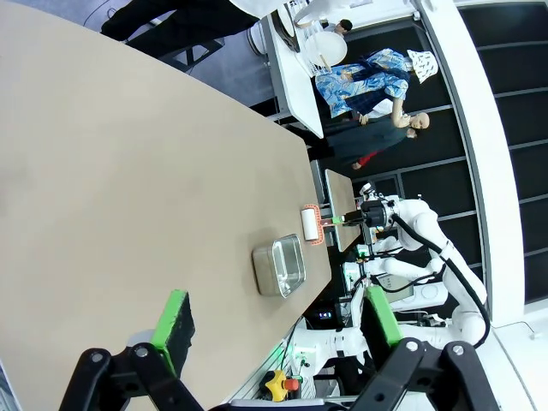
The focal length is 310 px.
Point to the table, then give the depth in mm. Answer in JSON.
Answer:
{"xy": [112, 171], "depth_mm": 358}

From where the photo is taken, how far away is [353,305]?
218.3 centimetres

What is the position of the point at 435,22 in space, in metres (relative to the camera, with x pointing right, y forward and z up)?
(2.229, 3.305, 2.571)

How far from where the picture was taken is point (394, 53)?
1802 millimetres

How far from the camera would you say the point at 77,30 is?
12.21 inches

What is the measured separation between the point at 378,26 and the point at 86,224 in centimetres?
491.0

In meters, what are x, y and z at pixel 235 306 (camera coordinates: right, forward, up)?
(-0.071, 0.559, -0.180)

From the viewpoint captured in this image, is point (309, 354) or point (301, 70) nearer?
point (309, 354)

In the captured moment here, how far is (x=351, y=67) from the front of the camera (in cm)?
196.4

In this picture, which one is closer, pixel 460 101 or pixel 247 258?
pixel 247 258

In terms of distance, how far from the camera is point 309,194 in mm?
1163

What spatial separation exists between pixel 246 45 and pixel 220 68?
0.848 m

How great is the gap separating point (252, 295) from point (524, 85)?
4.437 metres

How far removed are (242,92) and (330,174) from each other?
1.233 m

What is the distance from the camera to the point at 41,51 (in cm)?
25.9

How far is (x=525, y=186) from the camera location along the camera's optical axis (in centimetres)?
305.1

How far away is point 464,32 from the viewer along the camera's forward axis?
315.0 centimetres

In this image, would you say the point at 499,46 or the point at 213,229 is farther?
the point at 499,46
